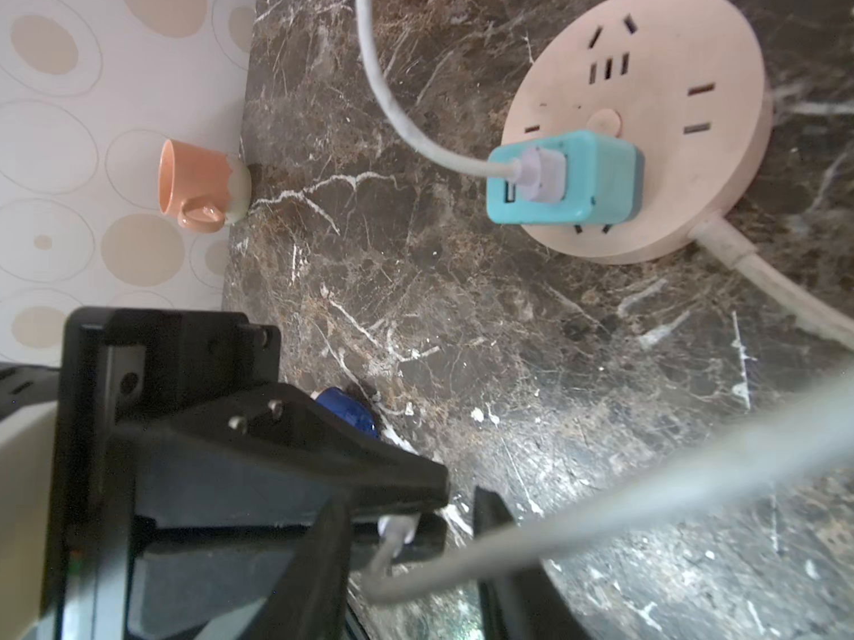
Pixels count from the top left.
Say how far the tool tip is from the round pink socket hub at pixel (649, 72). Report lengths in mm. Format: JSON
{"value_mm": 168}
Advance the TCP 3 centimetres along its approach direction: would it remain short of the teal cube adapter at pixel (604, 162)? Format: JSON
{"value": true}
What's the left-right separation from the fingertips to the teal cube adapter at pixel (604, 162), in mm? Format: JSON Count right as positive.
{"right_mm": 57}
